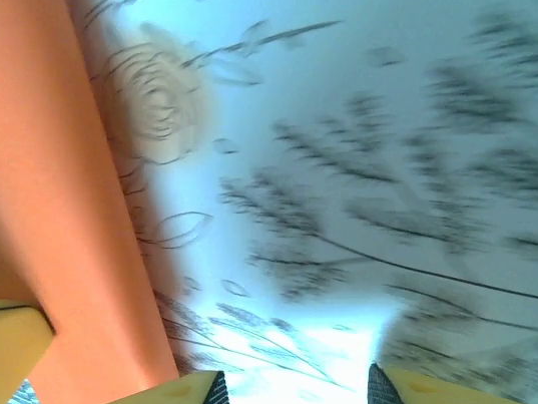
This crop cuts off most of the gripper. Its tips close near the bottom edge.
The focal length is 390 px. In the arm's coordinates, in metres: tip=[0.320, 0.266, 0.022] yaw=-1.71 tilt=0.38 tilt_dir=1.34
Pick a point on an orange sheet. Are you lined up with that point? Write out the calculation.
Orange sheet: pixel (42, 161)
Going straight down, the gripper lands at: (315, 357)
Gap right in the image ≈ -0.070 m
Gap up in the image ≈ 0.050 m
Image right, in the arm's axes = (cos(yaw), sin(yaw)) = (cos(-1.71), sin(-1.71)) = (-0.139, -0.990)
Image up, in the arm's axes = (-sin(yaw), cos(yaw)) = (0.990, -0.139)
Move = gap right * image right + gap up * image up = -0.070 * (-0.139, -0.990) + 0.050 * (0.990, -0.139) = (0.059, 0.062) m
New position = tip + move = (0.320, 0.266) + (0.059, 0.062) = (0.379, 0.328) m
Length of the move = sqrt(0.059^2 + 0.062^2) = 0.086 m
Lined up (within 0.02 m)? 0.086 >= 0.02, so no
